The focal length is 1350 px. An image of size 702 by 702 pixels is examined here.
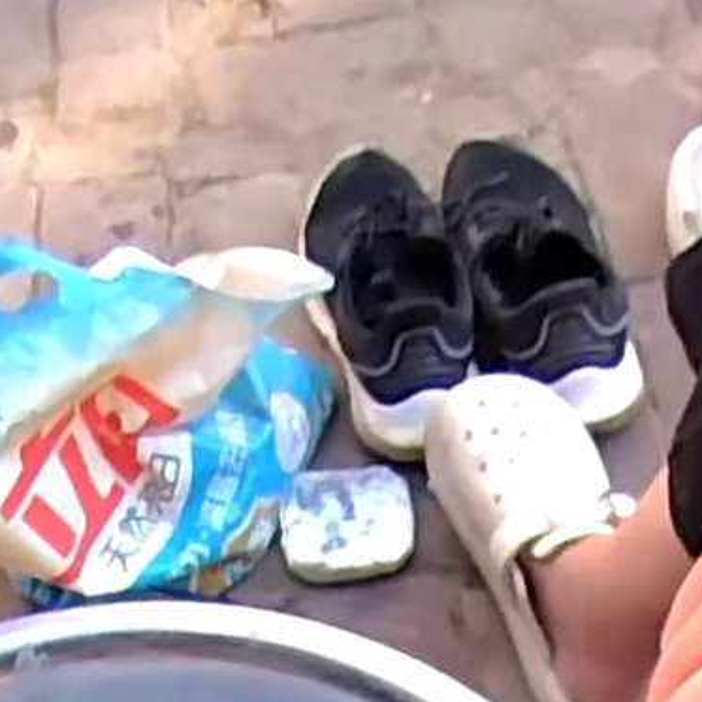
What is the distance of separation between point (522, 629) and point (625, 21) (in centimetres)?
71.1

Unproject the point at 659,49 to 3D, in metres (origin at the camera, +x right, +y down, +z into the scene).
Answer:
(0.285, -0.275, 1.296)

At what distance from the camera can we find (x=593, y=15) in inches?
53.11

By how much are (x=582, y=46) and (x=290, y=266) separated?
539 millimetres

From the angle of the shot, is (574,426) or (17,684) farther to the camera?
(574,426)

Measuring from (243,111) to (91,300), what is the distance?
571 mm

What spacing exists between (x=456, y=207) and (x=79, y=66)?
0.522 metres

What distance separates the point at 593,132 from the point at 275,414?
44.3 centimetres

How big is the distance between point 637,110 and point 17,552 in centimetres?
70.0

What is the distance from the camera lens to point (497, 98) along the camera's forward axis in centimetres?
129.2

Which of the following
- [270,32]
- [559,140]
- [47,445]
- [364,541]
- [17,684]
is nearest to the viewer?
[17,684]

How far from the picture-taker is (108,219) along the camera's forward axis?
48.40 inches

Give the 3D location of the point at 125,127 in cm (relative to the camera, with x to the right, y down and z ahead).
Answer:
(-21.5, -21.0, 132.5)

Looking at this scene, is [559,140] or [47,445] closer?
[47,445]

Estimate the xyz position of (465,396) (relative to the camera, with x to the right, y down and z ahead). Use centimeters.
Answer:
(7.4, 3.0, 87.4)

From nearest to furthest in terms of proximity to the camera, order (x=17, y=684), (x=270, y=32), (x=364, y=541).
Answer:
(x=17, y=684), (x=364, y=541), (x=270, y=32)

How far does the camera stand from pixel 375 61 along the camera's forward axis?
1.367 metres

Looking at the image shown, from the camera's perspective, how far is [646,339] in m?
1.040

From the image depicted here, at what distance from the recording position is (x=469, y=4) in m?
1.394

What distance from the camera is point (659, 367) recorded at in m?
1.016

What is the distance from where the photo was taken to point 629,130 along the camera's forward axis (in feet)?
3.960

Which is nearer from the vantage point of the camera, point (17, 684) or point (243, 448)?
point (17, 684)

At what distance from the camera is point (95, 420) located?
0.875 meters
